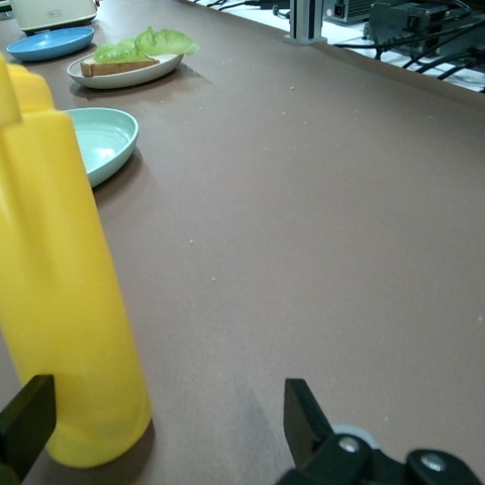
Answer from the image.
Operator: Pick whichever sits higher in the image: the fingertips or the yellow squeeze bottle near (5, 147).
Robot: the yellow squeeze bottle near (5, 147)
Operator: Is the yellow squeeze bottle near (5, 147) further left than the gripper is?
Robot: yep
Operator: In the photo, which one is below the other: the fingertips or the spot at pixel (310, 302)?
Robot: the fingertips
